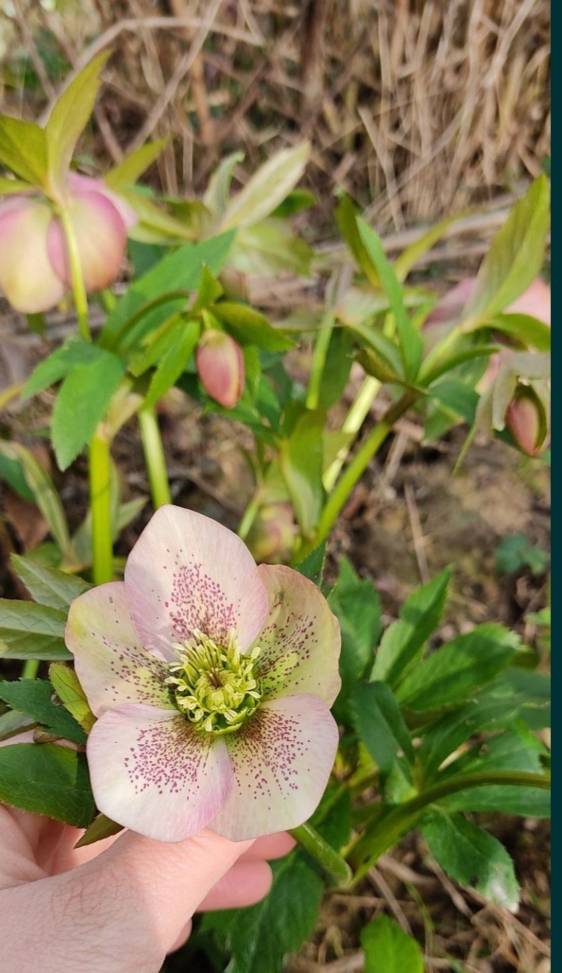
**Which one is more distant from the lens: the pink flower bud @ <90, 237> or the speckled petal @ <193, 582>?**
pink flower bud

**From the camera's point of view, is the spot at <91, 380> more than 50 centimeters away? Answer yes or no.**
No

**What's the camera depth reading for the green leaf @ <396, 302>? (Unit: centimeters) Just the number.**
24.9

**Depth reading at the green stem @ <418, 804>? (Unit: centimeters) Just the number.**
22.1

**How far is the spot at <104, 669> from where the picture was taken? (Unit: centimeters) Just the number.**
18.1

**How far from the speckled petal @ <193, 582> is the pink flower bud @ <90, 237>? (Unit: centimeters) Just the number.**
10.7

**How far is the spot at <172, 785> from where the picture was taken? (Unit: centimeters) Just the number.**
17.4

